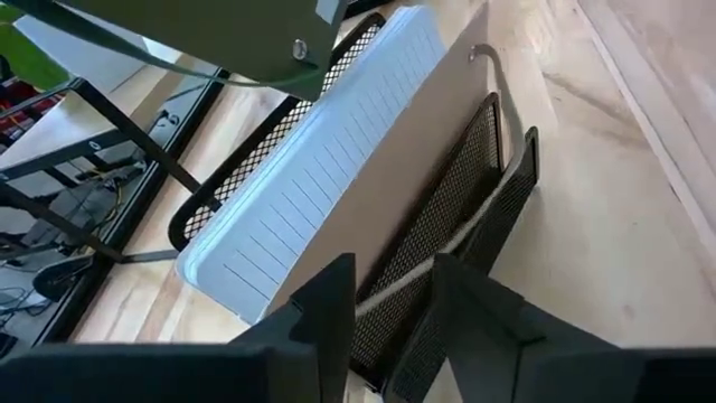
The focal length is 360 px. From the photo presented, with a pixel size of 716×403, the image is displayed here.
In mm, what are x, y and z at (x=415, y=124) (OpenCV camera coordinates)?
(22, -33, 149)

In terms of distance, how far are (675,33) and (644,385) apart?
36.8 centimetres

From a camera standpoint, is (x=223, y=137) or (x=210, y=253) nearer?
(x=210, y=253)

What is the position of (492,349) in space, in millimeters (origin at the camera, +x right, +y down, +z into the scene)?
(25, 27, 68)

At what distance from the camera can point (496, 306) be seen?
71 mm

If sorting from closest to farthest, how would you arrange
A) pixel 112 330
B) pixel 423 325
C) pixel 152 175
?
1. pixel 423 325
2. pixel 112 330
3. pixel 152 175

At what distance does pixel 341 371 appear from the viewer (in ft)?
0.264

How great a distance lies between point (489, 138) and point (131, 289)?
1.230 ft

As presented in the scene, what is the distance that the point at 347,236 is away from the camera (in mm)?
133

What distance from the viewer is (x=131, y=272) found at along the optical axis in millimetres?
392

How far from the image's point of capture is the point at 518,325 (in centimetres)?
6.4

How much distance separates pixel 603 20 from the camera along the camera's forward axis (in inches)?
13.00

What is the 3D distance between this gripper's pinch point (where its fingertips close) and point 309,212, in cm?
5.9

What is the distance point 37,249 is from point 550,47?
9.779ft

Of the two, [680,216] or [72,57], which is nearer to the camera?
[680,216]

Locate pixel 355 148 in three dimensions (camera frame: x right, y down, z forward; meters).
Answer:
(-0.003, -0.027, 0.170)

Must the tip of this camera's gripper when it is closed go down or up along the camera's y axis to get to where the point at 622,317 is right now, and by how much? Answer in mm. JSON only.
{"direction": "down", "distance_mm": 38}

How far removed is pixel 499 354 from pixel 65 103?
1.492ft

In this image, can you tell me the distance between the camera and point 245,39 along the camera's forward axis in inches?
5.37

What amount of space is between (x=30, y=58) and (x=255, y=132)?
0.300m

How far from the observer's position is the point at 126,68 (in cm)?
31.1

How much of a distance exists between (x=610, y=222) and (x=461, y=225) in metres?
0.090

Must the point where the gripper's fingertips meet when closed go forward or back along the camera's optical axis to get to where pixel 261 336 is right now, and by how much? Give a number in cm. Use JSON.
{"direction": "back", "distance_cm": 5.0}

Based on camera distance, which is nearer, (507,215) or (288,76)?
(288,76)

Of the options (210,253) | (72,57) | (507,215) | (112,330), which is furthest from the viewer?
(112,330)

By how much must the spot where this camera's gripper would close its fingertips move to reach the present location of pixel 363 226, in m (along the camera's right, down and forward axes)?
(-0.009, -0.011, 0.029)

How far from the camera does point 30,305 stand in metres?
2.007
